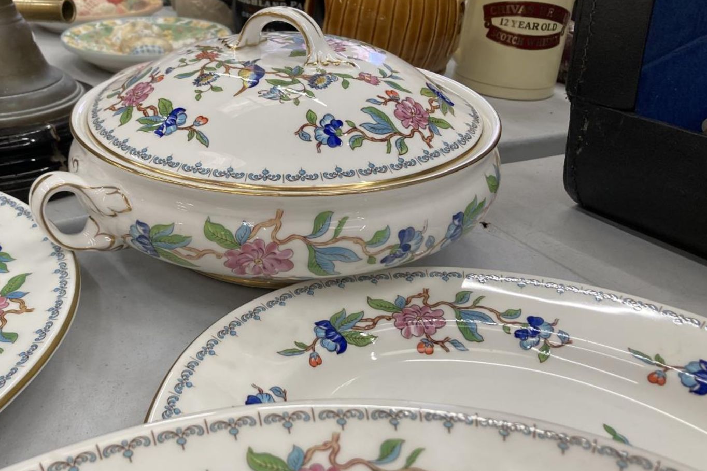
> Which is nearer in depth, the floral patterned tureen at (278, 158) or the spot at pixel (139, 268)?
The floral patterned tureen at (278, 158).
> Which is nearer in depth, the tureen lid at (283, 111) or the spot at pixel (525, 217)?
The tureen lid at (283, 111).
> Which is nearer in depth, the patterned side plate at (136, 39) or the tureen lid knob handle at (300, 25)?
The tureen lid knob handle.
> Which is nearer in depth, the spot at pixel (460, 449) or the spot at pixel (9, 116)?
The spot at pixel (460, 449).
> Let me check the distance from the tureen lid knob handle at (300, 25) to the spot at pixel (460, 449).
10.6 inches.
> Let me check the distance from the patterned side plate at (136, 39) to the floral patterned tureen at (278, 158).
15.8 inches.
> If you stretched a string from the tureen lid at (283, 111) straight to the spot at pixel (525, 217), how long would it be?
9.3 inches.
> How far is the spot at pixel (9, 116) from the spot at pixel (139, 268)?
5.8 inches.
